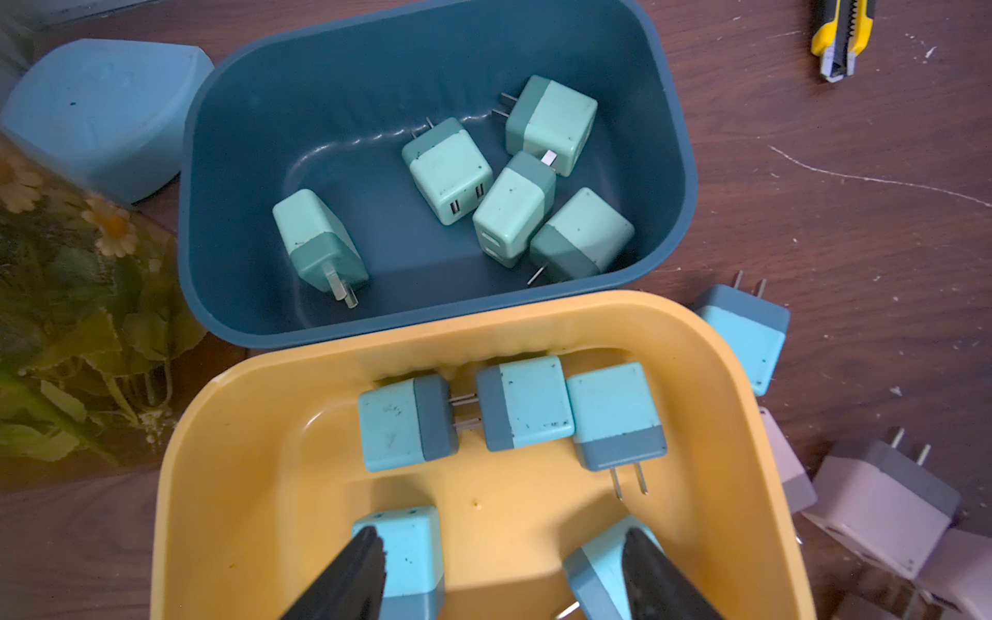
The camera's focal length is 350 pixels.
Turning the image 90 degrees counterclockwise, in which half would the teal-blue plug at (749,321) land, bottom or top?
Answer: top
Sweeping your eyes across this photo in one direction, from which side, right or left, should you start so that the pale blue block at (387,405) is seen before the teal-blue plug?
Answer: left
